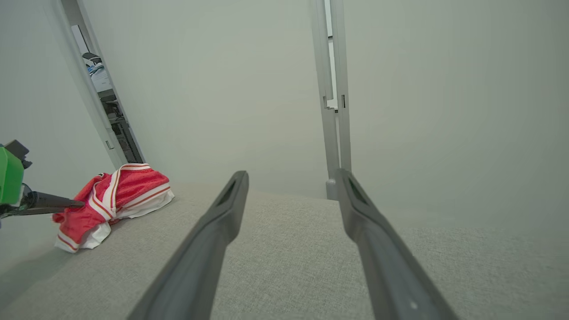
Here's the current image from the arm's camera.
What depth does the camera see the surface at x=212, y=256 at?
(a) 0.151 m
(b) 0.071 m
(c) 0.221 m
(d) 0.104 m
(b) 0.071 m
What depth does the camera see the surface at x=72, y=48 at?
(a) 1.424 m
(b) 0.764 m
(b) 0.764 m
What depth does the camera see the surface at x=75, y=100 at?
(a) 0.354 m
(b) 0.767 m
(b) 0.767 m
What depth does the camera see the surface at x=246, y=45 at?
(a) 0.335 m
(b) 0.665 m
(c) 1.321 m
(b) 0.665 m
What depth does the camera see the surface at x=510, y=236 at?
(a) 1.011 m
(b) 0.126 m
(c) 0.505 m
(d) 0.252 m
(d) 0.252 m
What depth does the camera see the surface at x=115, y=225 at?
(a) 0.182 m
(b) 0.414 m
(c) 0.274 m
(b) 0.414 m
